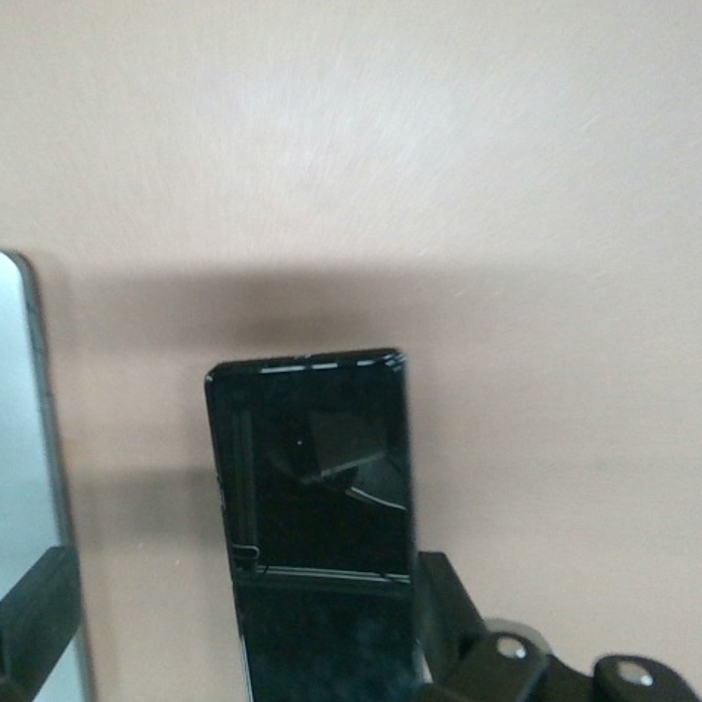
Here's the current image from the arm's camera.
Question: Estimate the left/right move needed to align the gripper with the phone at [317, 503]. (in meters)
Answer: right 0.020 m

